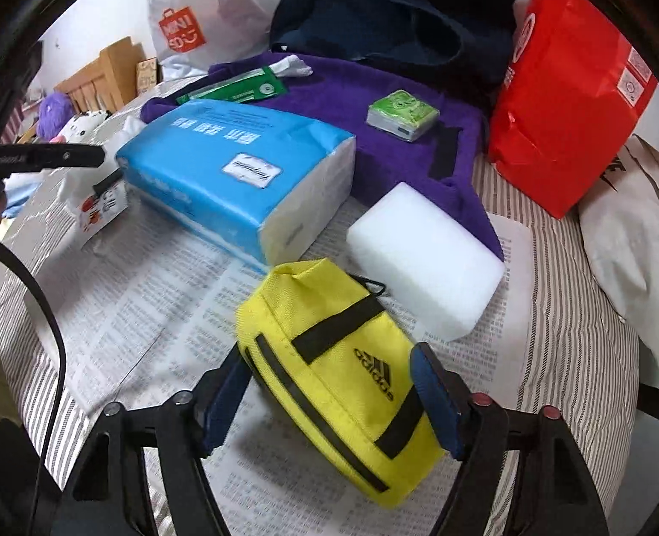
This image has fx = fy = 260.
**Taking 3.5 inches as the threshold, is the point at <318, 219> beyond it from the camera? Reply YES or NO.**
YES

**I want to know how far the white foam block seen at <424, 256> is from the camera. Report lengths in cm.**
12.5

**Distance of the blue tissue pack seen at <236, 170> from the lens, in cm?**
11.2

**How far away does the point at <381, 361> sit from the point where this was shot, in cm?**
10.1

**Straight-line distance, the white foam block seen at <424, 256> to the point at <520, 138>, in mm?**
187

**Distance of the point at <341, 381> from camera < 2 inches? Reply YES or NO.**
NO

